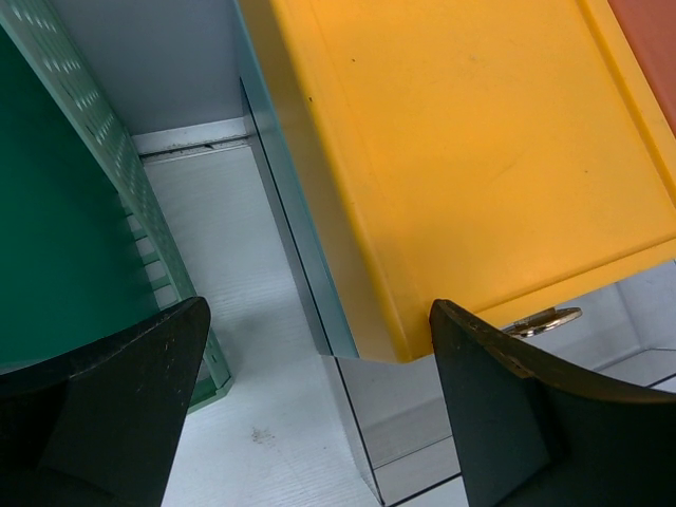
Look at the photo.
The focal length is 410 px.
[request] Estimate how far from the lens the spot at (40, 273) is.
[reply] 0.180 m
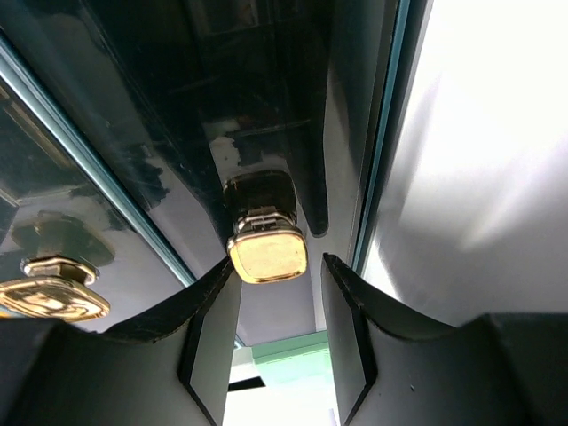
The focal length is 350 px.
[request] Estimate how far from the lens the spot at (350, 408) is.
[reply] 0.082 m
